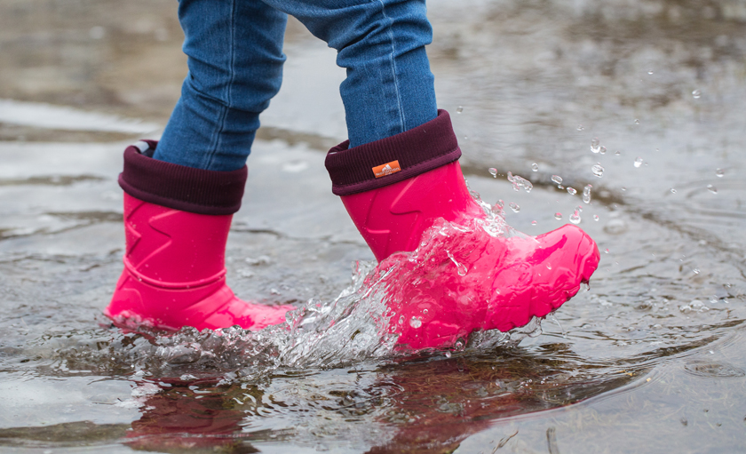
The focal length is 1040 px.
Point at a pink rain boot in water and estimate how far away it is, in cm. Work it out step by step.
Pixel: (459, 255)
Edges: (334, 148), (547, 314)
Span in the image = sqrt((547 - 334)^2 + (314 - 148)^2) = 270 px
Real span: about 21.5 cm
Distance from the camera = focal length * real span / span in the image = 1040 * 21.5 / 270 = 82.8 cm
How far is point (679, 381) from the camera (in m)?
0.760
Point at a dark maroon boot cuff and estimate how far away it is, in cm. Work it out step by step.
Pixel: (392, 156)
Edges: (330, 176), (455, 137)
Span in the image = sqrt((455 - 330)^2 + (176 - 137)^2) = 131 px
Real span: about 10.0 cm
Distance from the camera = focal length * real span / span in the image = 1040 * 10.0 / 131 = 79.4 cm
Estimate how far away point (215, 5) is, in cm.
86.9
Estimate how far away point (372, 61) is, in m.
0.773
